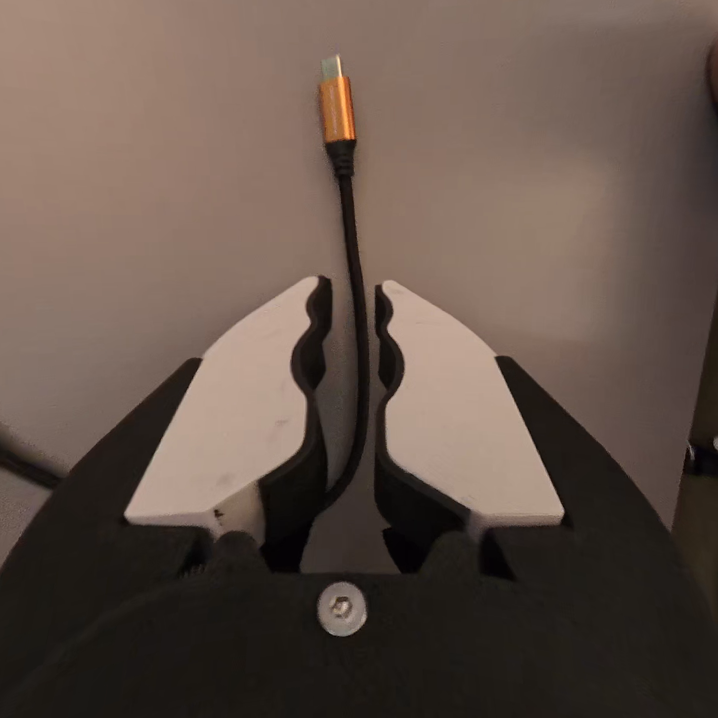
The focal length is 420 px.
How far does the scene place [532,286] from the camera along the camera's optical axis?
0.640ft

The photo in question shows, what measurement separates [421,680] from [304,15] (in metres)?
0.180

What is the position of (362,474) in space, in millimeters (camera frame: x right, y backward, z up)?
(2, -178, -44)

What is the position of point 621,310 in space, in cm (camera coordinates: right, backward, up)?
(13.7, -21.9, 2.8)

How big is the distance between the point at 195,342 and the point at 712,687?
0.458 feet

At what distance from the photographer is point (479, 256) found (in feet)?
0.595

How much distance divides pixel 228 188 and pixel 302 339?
0.243ft

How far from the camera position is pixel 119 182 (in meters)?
0.127

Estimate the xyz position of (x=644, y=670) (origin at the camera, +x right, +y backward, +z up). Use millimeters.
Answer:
(32, -53, -34)

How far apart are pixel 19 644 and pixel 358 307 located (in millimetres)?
127

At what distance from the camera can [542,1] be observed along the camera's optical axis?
0.559 feet

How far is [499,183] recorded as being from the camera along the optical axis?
0.179 m

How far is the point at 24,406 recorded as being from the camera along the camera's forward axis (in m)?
0.130

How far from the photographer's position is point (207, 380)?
89mm

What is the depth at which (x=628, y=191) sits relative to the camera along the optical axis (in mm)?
208

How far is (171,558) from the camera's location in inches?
2.44
